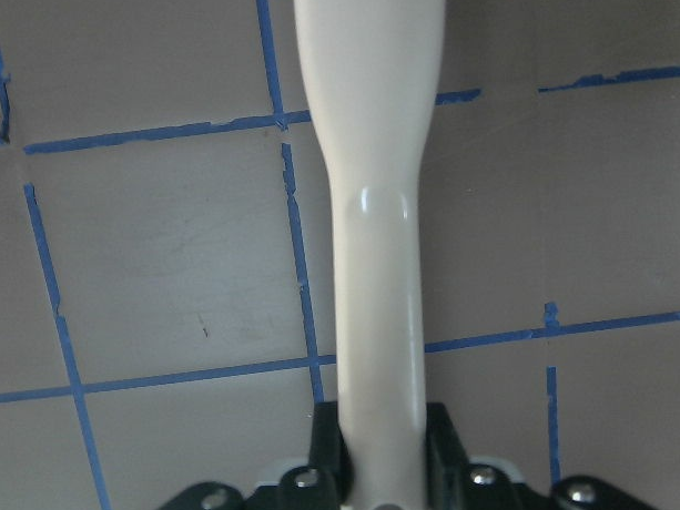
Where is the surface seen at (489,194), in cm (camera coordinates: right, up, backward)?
(14.1, 5.7, -48.6)

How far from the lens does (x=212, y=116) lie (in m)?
0.464

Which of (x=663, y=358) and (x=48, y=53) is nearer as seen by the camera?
(x=48, y=53)

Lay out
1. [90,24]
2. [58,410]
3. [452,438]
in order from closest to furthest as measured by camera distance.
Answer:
[452,438], [90,24], [58,410]

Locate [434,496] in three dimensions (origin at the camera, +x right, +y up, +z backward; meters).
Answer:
(0.024, -0.063, -0.134)

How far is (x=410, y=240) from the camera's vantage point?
123mm

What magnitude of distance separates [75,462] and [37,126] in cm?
34.1

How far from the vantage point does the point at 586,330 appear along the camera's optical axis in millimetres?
520

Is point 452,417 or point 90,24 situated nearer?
point 90,24

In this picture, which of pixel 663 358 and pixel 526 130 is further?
pixel 663 358

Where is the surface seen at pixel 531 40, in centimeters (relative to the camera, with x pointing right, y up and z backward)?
(17.1, 19.1, -45.7)

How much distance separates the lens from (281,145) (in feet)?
1.546

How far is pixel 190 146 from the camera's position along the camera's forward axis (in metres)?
0.469

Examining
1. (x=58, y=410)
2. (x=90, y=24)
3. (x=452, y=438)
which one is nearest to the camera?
(x=452, y=438)

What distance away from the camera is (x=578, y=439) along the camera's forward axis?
54.7cm

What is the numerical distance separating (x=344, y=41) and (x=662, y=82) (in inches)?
18.66

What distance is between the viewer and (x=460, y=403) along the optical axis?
0.534 m

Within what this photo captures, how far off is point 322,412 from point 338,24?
4.05 inches

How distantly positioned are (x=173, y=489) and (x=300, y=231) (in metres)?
0.311

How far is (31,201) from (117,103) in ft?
0.403

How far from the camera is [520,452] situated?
549 millimetres

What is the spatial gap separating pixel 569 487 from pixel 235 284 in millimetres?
420

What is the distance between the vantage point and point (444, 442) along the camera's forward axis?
132 millimetres
